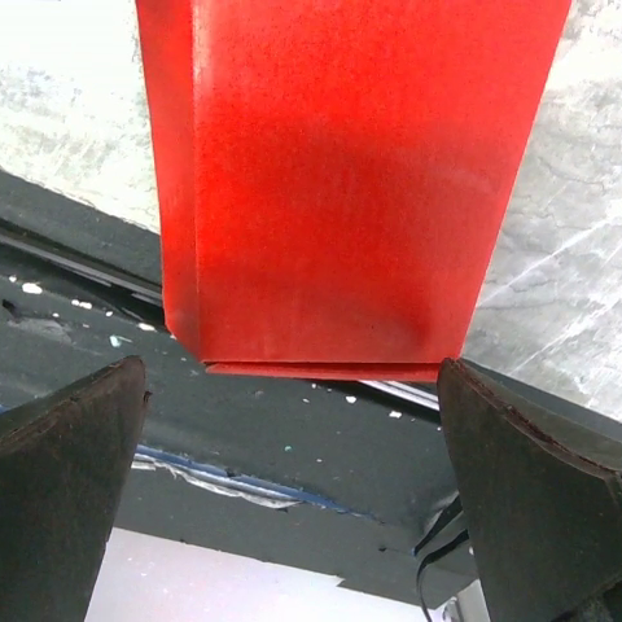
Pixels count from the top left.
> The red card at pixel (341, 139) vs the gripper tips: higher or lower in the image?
Higher.
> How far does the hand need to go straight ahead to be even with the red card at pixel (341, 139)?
2.7 cm.
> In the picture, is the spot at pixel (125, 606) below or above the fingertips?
Below.
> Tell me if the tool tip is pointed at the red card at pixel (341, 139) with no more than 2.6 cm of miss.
No.
